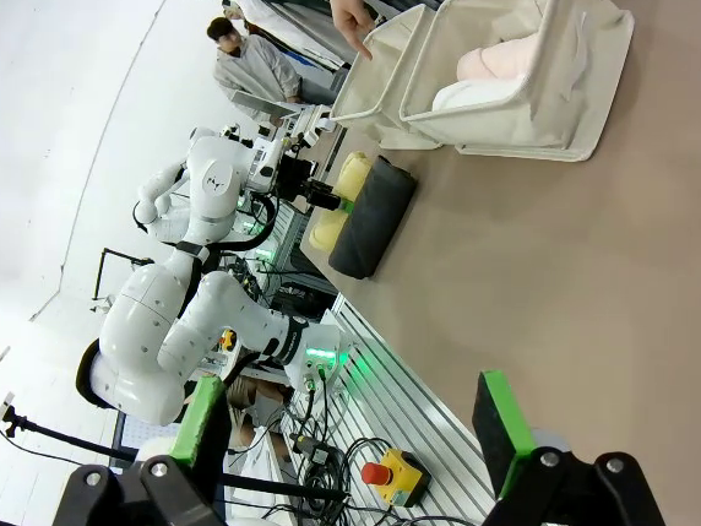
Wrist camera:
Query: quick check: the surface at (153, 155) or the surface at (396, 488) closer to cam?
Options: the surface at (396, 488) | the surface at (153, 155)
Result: the surface at (396, 488)
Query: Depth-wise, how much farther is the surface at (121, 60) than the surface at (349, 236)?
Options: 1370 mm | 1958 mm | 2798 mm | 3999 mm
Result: 2798 mm
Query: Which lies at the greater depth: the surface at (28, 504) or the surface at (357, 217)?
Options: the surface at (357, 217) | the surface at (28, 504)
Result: the surface at (28, 504)
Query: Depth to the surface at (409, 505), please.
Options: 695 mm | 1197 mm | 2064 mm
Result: 695 mm
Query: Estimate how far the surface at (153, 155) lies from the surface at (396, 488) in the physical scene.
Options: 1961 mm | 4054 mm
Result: 4054 mm
